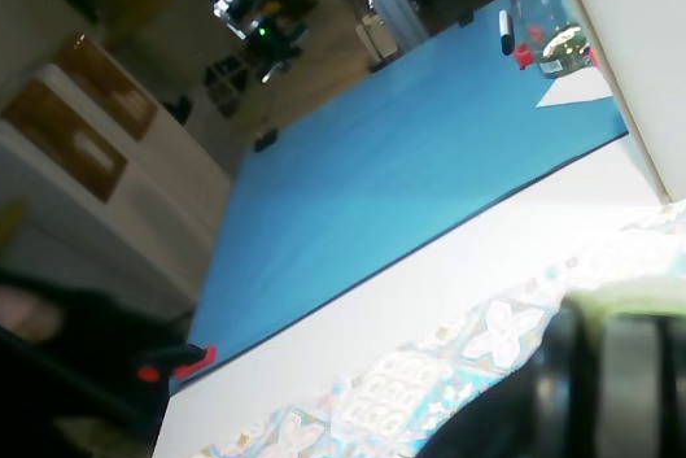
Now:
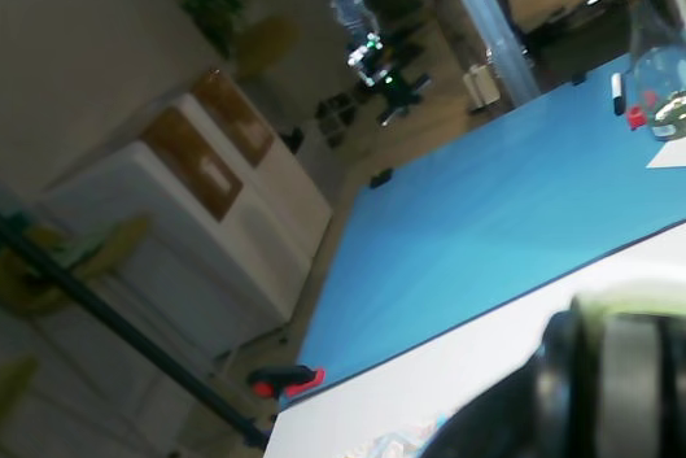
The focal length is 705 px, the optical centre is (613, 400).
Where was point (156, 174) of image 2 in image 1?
[24, 155]
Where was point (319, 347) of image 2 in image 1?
[210, 323]
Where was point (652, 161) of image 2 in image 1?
[542, 100]
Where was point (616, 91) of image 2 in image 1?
[504, 29]
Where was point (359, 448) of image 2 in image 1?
[256, 424]
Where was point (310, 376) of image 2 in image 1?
[201, 355]
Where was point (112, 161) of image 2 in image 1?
out of view
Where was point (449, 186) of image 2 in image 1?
[337, 142]
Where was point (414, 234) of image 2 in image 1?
[303, 196]
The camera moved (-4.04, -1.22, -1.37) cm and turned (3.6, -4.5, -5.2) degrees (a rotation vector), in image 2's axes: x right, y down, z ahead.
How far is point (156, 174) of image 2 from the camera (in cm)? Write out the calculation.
In image 1: (24, 155)
Lens distortion: too large to triangulate
Estimated depth: about 275.9 cm
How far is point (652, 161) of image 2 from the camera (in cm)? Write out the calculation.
In image 1: (542, 100)
Lens distortion: small
Corrected for the turn = (542, 100) rotated by (-3.6, 4.5, 5.2) degrees = (623, 149)
Disparity in x = 623 - 652 = -29 px
Pixels from centre = 623 - 613 = 10 px
Depth = (focal length * move right - pixels from centre * move ahead) / disparity = (705 * (-4.04) - 10 * (-1.37)) / (-29) = (-2848.2 - (-13.7)) / (-29) = -2834.5 / (-29) = 97.7 cm
